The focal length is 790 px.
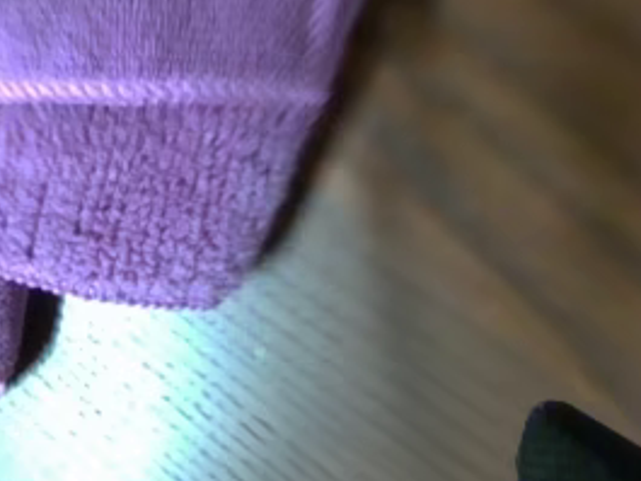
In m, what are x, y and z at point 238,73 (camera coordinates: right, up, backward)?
(-0.015, 0.030, -0.140)

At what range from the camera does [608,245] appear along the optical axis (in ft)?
0.540

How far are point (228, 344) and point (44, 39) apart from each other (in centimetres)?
8.3

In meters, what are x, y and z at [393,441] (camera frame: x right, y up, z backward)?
(0.015, -0.044, -0.182)

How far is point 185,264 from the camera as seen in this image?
0.523ft

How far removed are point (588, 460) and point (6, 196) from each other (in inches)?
4.64

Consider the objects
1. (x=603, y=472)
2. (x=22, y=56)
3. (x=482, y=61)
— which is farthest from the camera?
(x=482, y=61)

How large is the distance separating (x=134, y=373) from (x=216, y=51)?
89mm

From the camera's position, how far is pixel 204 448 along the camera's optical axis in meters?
0.192

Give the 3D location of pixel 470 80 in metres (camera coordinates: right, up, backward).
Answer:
(0.029, 0.032, -0.162)

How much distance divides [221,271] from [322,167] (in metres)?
0.032

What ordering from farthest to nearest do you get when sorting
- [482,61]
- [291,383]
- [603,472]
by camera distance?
1. [291,383]
2. [482,61]
3. [603,472]

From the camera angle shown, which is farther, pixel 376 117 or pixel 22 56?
pixel 376 117

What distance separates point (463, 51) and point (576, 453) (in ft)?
0.315

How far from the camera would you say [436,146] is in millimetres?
166

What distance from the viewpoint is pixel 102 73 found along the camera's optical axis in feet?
0.449

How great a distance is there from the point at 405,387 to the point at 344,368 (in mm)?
13

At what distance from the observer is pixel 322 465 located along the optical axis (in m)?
0.187

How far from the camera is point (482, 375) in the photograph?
175mm

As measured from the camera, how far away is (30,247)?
157mm

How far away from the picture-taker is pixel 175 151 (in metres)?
0.149

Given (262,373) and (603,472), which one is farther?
(262,373)

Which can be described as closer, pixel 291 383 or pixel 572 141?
pixel 572 141
